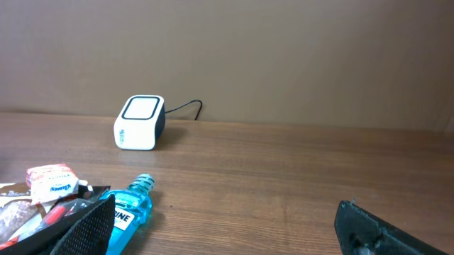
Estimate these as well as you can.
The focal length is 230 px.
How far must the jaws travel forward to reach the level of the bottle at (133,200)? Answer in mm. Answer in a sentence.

The approach depth from the fingertips to the bottle at (133,200) is about 163mm.

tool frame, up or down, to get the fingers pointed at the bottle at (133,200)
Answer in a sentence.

For pointing at the bottle at (133,200), the required vertical shift in the gripper frame is down.

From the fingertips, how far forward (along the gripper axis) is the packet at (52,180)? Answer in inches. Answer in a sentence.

The gripper's remaining advance to be level with the packet at (52,180) is 7.4in.

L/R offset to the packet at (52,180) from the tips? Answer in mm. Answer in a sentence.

The arm's lateral step to align the jaws with the packet at (52,180) is 245mm to the left.

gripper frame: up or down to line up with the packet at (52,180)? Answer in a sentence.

In the tool frame, pointing straight at the packet at (52,180) requires the gripper to move down.

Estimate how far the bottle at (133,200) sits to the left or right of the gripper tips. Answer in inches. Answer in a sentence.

The TCP must translate sideways to align with the bottle at (133,200), by 4.8in to the left.

